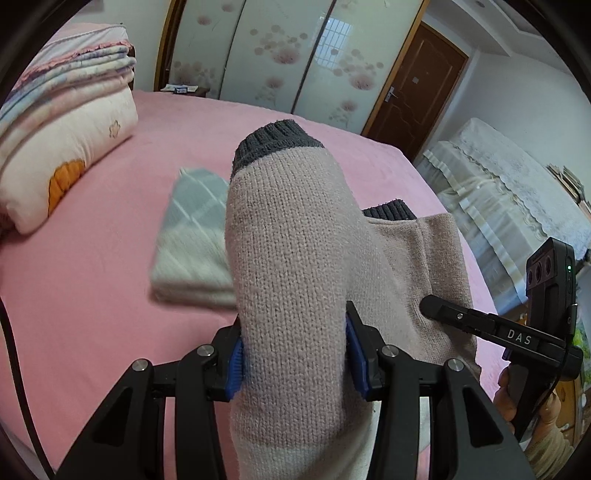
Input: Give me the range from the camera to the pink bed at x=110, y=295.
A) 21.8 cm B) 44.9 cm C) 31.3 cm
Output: C
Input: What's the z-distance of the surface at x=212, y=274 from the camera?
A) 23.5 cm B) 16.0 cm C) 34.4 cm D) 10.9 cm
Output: C
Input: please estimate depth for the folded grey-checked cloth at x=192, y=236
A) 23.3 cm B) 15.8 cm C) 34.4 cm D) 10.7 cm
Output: C
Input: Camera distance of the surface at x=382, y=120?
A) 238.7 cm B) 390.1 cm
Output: A
